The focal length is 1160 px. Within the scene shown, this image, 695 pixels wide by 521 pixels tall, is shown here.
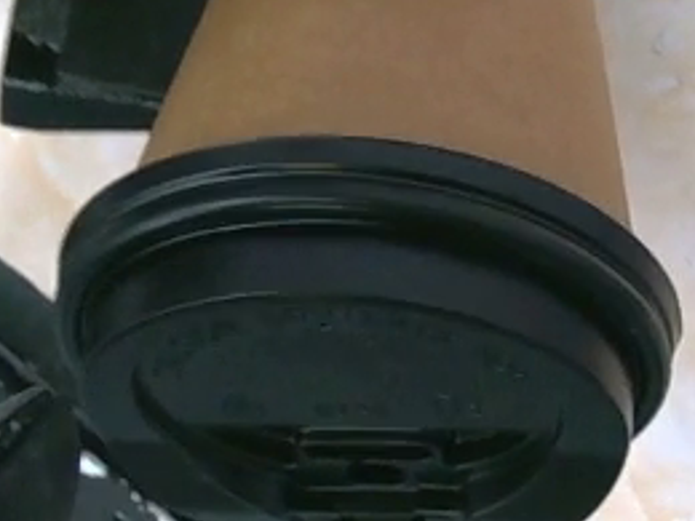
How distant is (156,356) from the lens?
6.06 inches

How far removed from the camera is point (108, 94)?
9.14 inches

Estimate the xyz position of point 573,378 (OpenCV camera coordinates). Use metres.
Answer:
(0.029, 0.015, 0.147)

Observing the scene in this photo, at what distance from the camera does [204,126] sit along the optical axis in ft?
0.52

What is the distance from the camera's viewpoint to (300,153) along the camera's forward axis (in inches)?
5.59

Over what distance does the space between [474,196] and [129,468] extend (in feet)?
0.24

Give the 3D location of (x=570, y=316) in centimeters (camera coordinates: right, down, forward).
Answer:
(2.9, 0.7, 14.8)

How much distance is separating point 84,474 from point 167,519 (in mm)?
32

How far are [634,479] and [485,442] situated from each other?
0.19m

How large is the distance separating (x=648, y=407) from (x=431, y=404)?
0.103 feet

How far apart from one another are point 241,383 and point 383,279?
3.0 centimetres

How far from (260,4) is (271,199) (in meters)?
0.04

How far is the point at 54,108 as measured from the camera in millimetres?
238

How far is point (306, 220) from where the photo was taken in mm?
143

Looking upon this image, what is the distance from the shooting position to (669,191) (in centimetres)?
32.9

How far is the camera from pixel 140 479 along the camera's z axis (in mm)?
183

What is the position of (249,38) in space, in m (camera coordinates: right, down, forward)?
(-0.014, -0.032, 0.168)

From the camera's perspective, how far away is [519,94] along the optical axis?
0.16 metres
